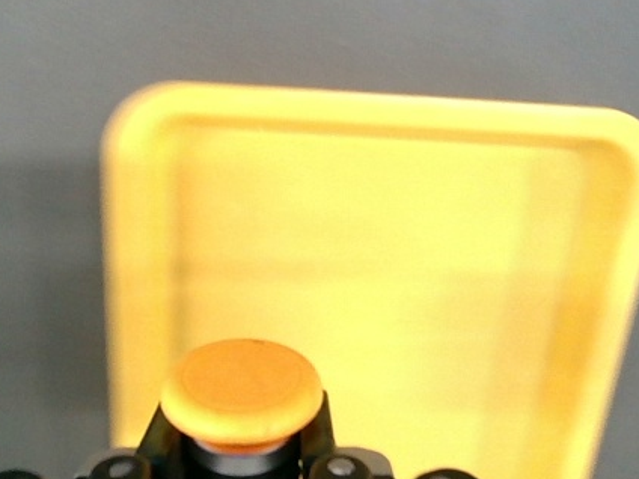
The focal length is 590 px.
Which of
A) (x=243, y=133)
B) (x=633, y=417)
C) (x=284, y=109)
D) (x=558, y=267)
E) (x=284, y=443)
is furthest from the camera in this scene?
(x=633, y=417)

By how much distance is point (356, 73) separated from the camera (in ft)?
0.94

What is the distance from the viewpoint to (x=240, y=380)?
0.456 ft

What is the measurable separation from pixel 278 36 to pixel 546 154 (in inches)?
5.87

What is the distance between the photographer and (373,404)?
0.35 m

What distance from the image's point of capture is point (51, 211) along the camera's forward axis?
11.70 inches

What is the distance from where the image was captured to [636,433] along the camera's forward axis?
1.224 ft

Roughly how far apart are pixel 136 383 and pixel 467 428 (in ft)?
0.65

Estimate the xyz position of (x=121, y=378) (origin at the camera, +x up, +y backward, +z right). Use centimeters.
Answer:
(-7.4, -30.2, -10.5)

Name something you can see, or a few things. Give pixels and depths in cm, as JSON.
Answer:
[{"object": "yellow button", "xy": [241, 393], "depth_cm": 13.3}]

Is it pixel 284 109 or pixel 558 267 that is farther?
pixel 558 267

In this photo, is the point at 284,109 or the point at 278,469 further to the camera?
the point at 284,109

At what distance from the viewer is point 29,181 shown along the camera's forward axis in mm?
291

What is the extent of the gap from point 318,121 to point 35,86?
0.466 ft

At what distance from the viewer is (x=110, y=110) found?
28.3 cm

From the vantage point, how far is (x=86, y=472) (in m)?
0.12

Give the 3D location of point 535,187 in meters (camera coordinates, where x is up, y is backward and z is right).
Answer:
(0.027, -0.313, 0.112)

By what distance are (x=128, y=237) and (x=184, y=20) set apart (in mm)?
107
